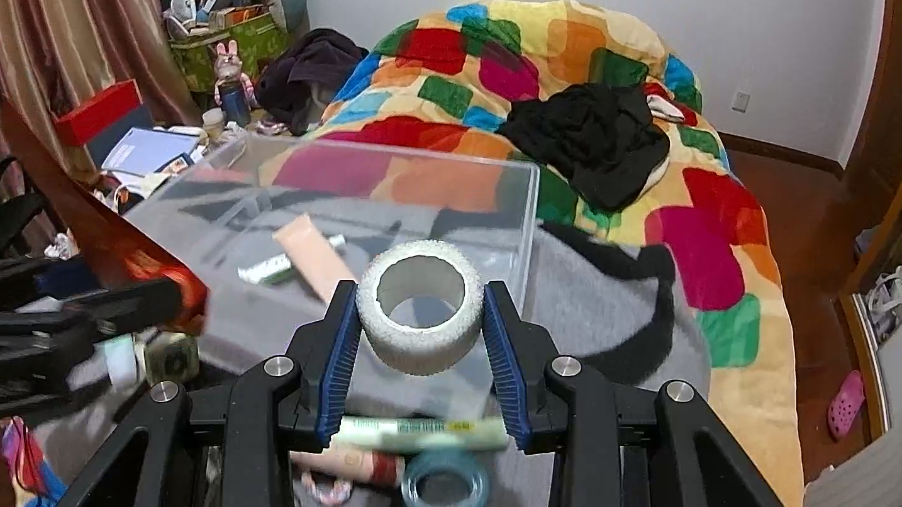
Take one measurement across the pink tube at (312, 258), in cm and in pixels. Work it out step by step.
Actual size ~ 3.0 cm
Edges: (297, 270), (331, 244)
Size in pixels = sqrt((331 - 297)**2 + (270 - 244)**2) = 43 px
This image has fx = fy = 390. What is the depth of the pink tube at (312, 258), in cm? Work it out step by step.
Distance from the camera = focal length * actual size / size in pixels = 390 * 3.0 / 43 = 27.2 cm
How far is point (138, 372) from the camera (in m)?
0.191
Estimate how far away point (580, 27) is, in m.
0.754
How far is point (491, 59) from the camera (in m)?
0.799
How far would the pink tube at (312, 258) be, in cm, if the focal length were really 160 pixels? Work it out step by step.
Distance from the camera = focal length * actual size / size in pixels = 160 * 3.0 / 43 = 11.2 cm
